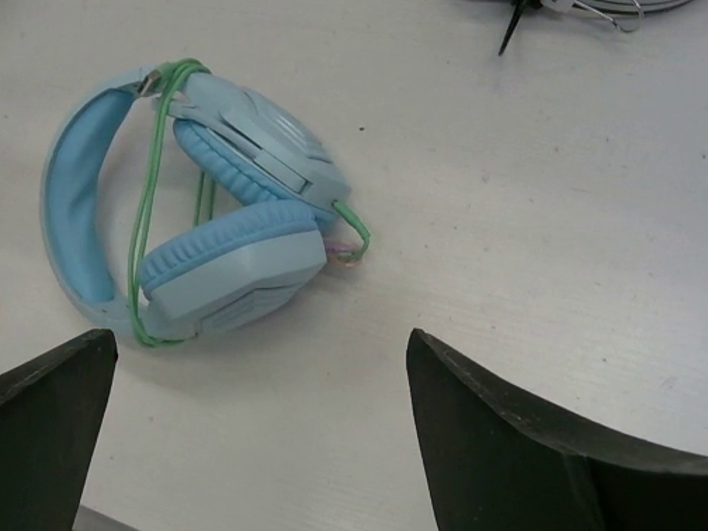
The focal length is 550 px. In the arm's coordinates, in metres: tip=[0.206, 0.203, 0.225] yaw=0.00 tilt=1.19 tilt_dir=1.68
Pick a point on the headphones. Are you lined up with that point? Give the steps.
Headphones: at (221, 276)
Spot straight below the gripper: (362, 404)
Gap right in the image ≈ -0.057 m
Gap up in the image ≈ 0.058 m
Image right, in the arm's axes = (cos(yaw), sin(yaw)) = (cos(0.00), sin(0.00)) = (1.000, 0.000)
Image up, in the arm's axes = (-sin(yaw), cos(yaw)) = (0.000, 1.000)
Move = gap right · image right + gap up · image up = -0.057 · (1.000, 0.000) + 0.058 · (0.000, 1.000) = (-0.057, 0.058) m
New position = tip + move = (0.206, 0.203) + (-0.057, 0.058) = (0.149, 0.261) m
Length of the move = √((-0.057)² + 0.058²) = 0.081 m
Lined up (within 0.02 m)? 0.081 ≥ 0.02, so no
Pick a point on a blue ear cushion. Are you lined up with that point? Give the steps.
Blue ear cushion: at (261, 221)
Spot straight below the gripper: (362, 404)
Gap right in the image ≈ -0.037 m
Gap up in the image ≈ 0.087 m
Image right, in the arm's axes = (cos(yaw), sin(yaw)) = (cos(0.00), sin(0.00)) = (1.000, 0.000)
Image up, in the arm's axes = (-sin(yaw), cos(yaw)) = (0.000, 1.000)
Move = gap right · image right + gap up · image up = -0.037 · (1.000, 0.000) + 0.087 · (0.000, 1.000) = (-0.037, 0.087) m
New position = tip + move = (0.206, 0.203) + (-0.037, 0.087) = (0.169, 0.290) m
Length of the move = √((-0.037)² + 0.087²) = 0.095 m
Lined up (within 0.02 m)? 0.095 ≥ 0.02, so no
